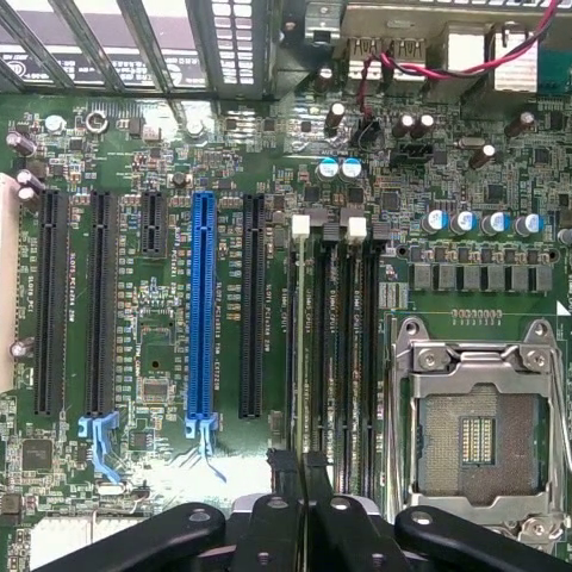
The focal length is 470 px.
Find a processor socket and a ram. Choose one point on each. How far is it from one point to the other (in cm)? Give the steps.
Processor socket: at (484, 429), depth ~ 19.6 cm
Ram: at (300, 344), depth ~ 19.1 cm
Offset across the image ~ 8.6 cm
Depth offset = 19.6 - 19.1 = 0.5 cm
Distance = sqrt(offset across the image**2 + depth offset**2) = sqrt(8.6**2 + 0.5**2) = 8.6 cm
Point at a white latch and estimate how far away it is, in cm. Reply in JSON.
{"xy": [300, 224], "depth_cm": 18.0}
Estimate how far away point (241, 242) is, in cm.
19.4
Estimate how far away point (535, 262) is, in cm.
20.2
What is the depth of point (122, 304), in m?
0.195
